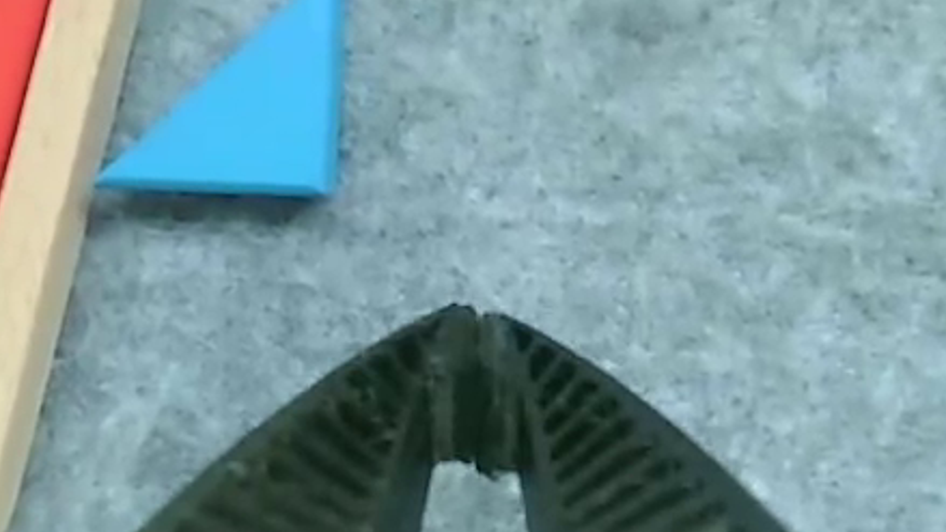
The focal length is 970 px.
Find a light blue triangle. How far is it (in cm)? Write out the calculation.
Pixel: (255, 130)
Opposite edges: (214, 71), (327, 194)
Apparent span = sqrt((327 - 214)^2 + (194 - 71)^2) = 167 px
True span ≈ 2.5 cm
Depth = focal length * true span / apparent span = 970 * 2.5 / 167 = 14.5 cm
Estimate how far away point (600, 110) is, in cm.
15.1
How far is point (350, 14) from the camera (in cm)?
15.3
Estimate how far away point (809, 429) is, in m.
0.146
